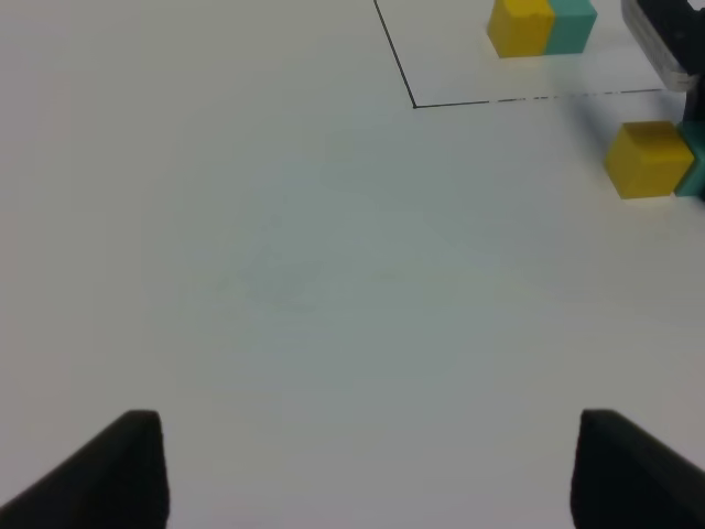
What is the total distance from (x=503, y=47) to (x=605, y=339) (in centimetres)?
27.3

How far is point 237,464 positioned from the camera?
34.1 centimetres

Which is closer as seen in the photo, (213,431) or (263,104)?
(213,431)

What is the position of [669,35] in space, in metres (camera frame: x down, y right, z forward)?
(-0.134, 0.190, 0.404)

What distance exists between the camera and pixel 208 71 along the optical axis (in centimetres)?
52.7

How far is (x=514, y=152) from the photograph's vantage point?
492 millimetres

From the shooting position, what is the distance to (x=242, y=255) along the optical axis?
421 mm

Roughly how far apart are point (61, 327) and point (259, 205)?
0.468 feet

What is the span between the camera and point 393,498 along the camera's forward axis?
335mm

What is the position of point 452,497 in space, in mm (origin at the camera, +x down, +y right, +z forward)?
(118, 50, 337)

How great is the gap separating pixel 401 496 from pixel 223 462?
91mm

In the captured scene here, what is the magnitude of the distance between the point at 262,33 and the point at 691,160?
1.123 feet

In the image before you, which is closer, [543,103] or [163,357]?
[163,357]

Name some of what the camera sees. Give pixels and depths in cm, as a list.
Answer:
- blocks (647,159): 45.0 cm

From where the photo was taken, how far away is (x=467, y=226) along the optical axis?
44.6cm

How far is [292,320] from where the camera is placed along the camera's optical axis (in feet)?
1.295

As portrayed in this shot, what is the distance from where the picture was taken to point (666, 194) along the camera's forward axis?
474 mm

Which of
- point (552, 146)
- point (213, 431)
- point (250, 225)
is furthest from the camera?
point (552, 146)
